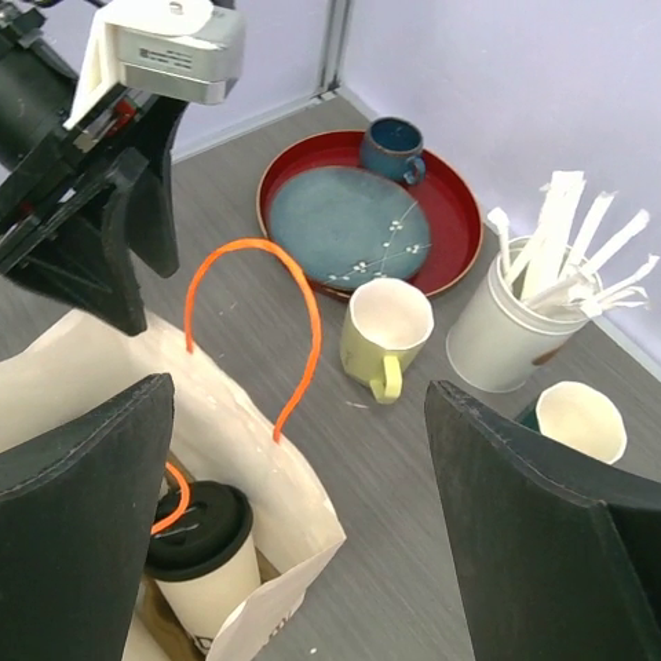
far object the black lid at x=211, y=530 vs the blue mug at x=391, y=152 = The blue mug
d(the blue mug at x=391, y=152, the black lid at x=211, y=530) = 531 millimetres
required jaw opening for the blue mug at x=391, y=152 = 88 millimetres
